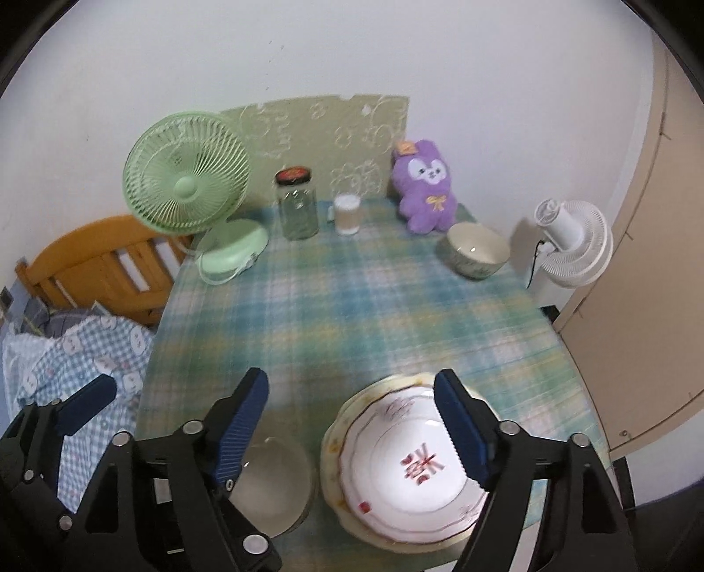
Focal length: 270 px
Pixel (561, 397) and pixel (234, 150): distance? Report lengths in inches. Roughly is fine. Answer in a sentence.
The Euclidean distance from pixel (561, 397) to pixel (234, 150) measures 25 inches.
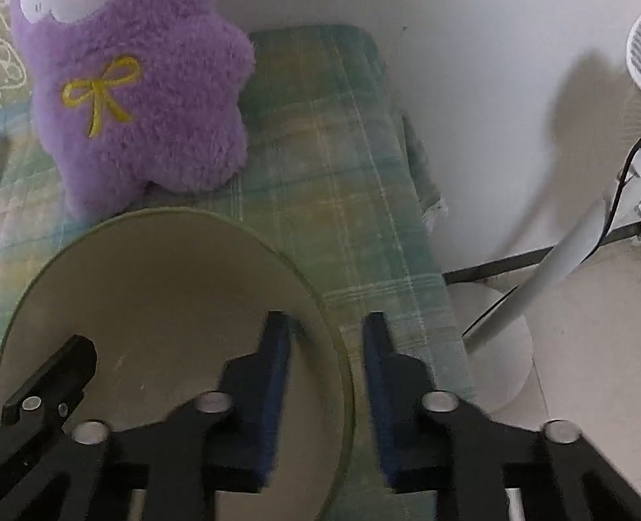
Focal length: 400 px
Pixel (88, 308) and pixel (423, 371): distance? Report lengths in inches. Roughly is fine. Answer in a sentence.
The Euclidean distance from pixel (88, 308) to pixel (423, 371) measures 5 inches.
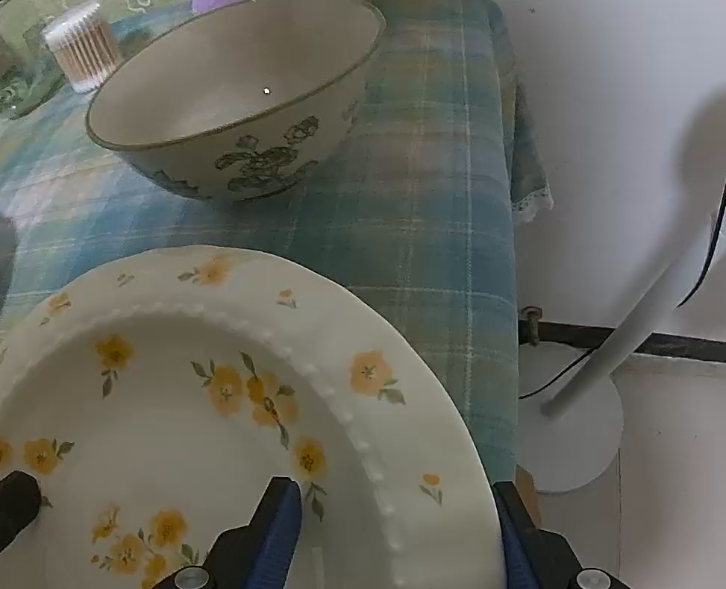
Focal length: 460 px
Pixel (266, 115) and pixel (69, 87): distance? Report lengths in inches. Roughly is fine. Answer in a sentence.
The Euclidean distance from pixel (266, 115) to pixel (69, 87) measures 15 inches.
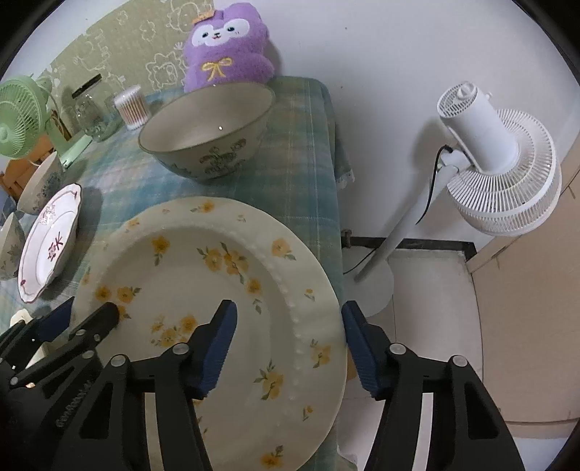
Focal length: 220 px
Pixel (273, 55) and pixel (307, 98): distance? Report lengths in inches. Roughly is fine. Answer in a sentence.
The Euclidean distance from pixel (273, 55) to pixel (307, 98) measures 6 inches.
